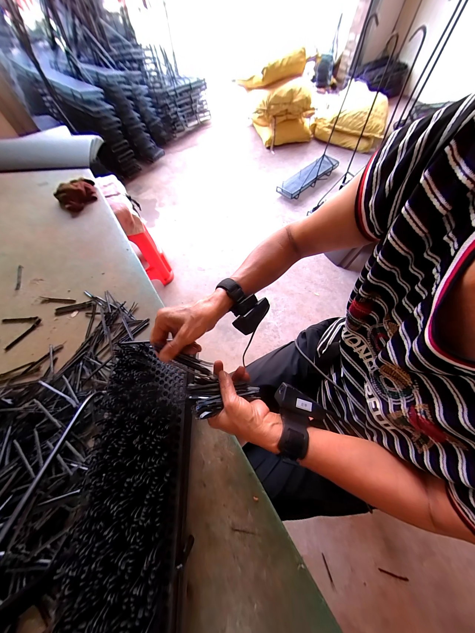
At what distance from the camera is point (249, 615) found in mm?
298

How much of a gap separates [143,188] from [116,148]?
274 mm

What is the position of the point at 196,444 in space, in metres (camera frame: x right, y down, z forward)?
(-0.079, 0.246, 0.399)

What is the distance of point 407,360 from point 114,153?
1.841 meters

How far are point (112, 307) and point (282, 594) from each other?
1.993 feet

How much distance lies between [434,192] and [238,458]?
1.471 ft

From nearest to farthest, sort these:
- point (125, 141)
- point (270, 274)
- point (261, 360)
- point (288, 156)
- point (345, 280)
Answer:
1. point (270, 274)
2. point (261, 360)
3. point (345, 280)
4. point (125, 141)
5. point (288, 156)

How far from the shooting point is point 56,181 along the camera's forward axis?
74.8 cm

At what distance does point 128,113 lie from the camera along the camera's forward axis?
4.249 ft

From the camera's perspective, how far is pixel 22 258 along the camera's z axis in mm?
604

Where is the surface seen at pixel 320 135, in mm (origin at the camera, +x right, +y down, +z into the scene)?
(769, -1680, 1936)

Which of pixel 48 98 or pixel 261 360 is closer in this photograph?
pixel 261 360

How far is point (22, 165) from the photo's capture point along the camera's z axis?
0.795m

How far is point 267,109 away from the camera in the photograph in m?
1.572

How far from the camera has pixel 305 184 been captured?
153.1 centimetres

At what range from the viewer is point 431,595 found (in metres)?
0.673

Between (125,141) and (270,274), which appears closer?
(270,274)

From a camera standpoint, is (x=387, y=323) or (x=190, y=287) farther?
(x=190, y=287)

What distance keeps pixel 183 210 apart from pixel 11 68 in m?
1.272

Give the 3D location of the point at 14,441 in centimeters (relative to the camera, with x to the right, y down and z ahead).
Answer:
(-39.6, 22.2, 37.0)

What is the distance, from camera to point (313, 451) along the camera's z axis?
10.55 inches

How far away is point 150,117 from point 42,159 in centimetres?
109.2

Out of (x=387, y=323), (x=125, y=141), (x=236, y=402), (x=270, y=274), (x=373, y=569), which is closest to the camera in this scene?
(x=387, y=323)
